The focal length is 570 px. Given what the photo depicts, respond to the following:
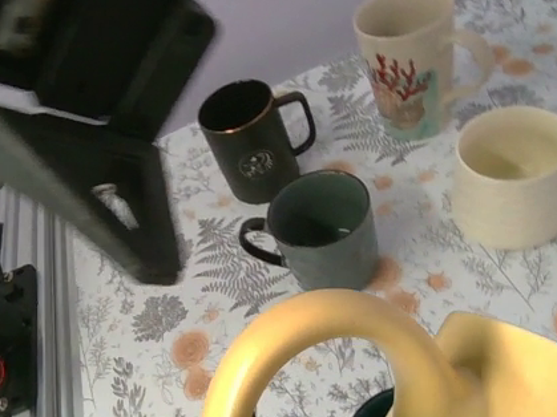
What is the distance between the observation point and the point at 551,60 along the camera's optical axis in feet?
2.226

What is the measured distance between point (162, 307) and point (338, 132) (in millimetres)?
293

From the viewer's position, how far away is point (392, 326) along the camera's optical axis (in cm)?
8.6

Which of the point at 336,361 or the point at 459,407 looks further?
the point at 336,361

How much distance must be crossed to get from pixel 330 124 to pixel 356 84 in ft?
0.240

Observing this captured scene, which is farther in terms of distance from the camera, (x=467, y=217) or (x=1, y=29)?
(x=467, y=217)

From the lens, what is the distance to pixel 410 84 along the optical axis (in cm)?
59.1

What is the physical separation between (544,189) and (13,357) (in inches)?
21.15

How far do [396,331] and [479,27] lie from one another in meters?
0.743

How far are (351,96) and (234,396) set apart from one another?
0.679 meters

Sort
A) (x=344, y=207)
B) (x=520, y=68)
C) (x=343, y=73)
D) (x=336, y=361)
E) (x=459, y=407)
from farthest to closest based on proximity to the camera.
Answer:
1. (x=343, y=73)
2. (x=520, y=68)
3. (x=344, y=207)
4. (x=336, y=361)
5. (x=459, y=407)

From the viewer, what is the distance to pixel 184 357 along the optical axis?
0.543 m

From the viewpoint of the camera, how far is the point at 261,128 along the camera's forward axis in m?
0.581

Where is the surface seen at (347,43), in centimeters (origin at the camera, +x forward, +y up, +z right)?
(85.1, 23.4, 9.5)

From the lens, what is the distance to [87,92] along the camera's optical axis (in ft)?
0.639

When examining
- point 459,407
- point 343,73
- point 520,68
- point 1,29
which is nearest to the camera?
point 459,407

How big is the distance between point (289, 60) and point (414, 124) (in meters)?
0.276

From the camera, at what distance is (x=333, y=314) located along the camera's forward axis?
0.275 ft

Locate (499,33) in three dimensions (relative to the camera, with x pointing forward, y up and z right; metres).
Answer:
(0.733, 0.208, 0.261)

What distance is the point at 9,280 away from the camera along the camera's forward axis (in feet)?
2.189

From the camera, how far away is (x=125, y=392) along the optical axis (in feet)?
1.754

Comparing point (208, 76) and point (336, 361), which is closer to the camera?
point (336, 361)

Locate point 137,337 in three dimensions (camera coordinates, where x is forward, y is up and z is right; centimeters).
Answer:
(57.5, -13.5, -14.7)
